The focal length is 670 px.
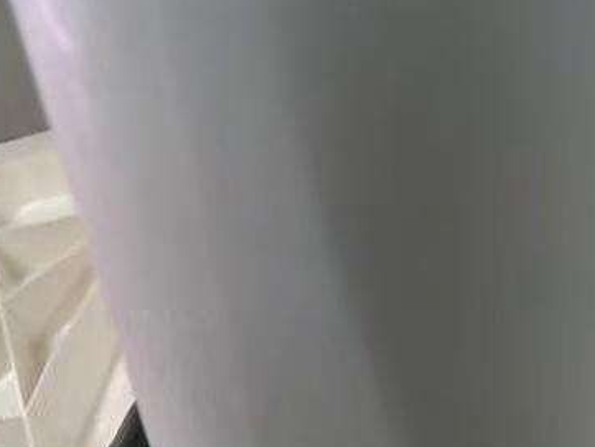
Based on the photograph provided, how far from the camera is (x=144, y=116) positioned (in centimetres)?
4.8

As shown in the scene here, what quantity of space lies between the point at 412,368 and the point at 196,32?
0.095 feet

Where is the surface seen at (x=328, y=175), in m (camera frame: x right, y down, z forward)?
(0.002, -0.003, 0.046)

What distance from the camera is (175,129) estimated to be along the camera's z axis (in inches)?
1.87

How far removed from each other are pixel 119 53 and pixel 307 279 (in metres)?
0.02

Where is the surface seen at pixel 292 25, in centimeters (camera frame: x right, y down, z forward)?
(0.0, -1.2, 4.3)

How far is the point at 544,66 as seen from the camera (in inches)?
1.77

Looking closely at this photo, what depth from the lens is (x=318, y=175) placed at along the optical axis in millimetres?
46

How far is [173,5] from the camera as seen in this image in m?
0.04

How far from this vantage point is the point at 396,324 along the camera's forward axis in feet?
0.16

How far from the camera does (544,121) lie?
46 mm

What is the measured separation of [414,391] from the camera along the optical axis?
0.170ft

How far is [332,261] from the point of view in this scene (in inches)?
1.91

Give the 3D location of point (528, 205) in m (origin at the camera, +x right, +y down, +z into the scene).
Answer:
(0.017, -0.001, 0.048)

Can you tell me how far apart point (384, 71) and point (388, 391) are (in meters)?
0.03

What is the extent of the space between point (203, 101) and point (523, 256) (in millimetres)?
26
